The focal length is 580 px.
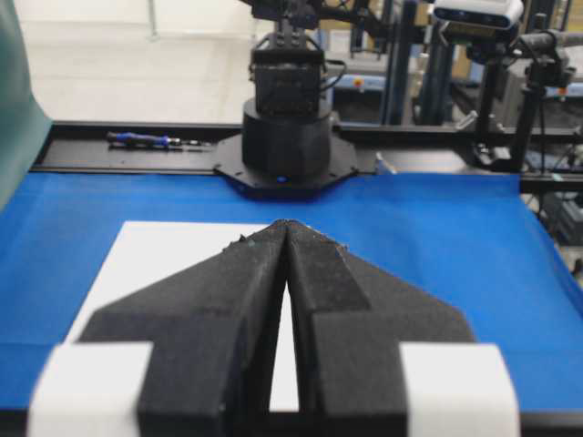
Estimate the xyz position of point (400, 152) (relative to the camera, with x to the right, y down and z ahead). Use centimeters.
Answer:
(18.4, -9.8, 90.6)

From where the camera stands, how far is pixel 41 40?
3815mm

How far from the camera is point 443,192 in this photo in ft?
2.60

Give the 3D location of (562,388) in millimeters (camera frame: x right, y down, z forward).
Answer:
(43, 26, 88)

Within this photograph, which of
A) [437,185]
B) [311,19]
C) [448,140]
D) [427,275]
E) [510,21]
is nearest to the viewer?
[427,275]

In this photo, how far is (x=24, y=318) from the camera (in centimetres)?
9.3

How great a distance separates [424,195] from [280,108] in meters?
0.23

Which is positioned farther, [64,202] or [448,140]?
[448,140]

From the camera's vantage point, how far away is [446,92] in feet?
6.37

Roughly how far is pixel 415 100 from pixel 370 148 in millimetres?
1265

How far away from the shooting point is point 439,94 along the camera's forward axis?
193.2cm

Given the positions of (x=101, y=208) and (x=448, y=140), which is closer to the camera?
(x=101, y=208)

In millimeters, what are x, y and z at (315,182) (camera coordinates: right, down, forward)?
(44, -44, 769)

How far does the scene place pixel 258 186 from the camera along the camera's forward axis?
0.76 meters

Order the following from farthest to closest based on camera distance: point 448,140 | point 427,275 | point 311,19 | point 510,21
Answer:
point 448,140 → point 311,19 → point 510,21 → point 427,275

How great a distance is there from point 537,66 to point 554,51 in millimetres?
29

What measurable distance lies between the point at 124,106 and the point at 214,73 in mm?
661

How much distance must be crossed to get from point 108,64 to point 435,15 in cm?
314.4

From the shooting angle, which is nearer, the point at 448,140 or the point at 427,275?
the point at 427,275

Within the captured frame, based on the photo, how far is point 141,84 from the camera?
314.4 cm

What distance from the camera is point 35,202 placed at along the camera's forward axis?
0.74 metres

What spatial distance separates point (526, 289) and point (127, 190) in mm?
713

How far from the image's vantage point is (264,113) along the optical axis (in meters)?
0.76
